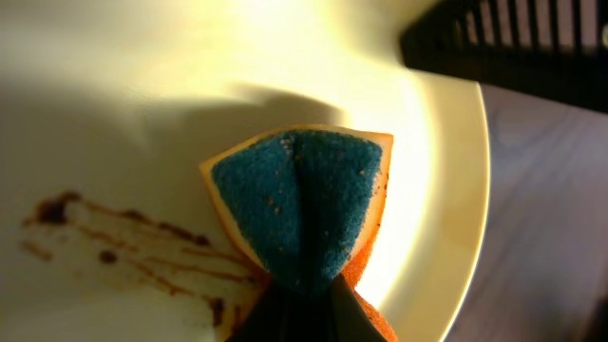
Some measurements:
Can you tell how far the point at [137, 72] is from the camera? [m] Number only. 0.091
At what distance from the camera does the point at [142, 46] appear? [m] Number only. 0.090
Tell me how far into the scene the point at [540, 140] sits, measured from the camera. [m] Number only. 0.224
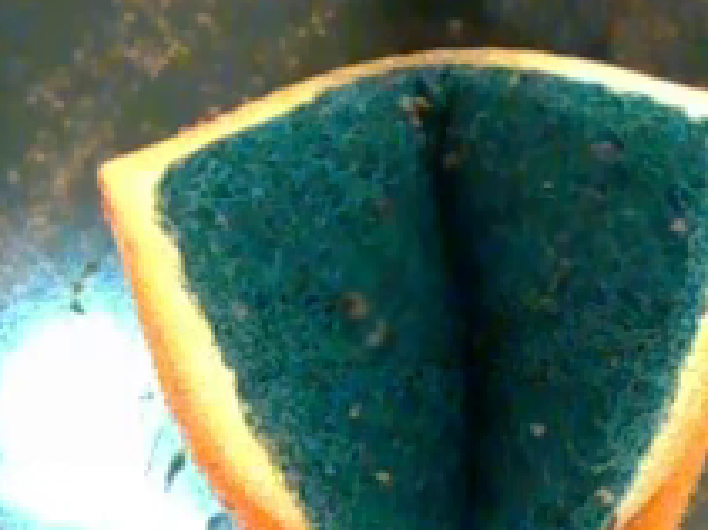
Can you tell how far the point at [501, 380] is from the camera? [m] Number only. 0.084
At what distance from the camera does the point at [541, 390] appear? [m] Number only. 0.083
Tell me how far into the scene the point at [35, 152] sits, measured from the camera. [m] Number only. 0.174
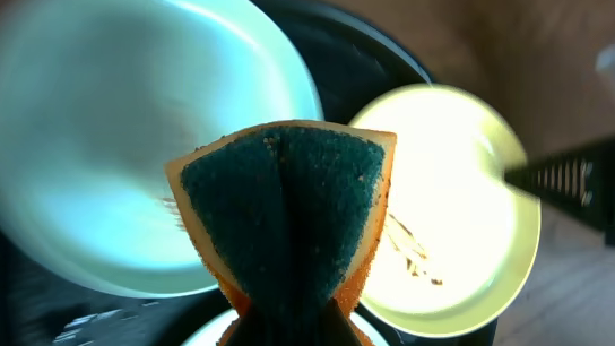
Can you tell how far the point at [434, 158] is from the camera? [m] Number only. 0.302
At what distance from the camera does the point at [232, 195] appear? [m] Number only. 0.082
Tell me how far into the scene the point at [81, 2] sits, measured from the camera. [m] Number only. 0.191
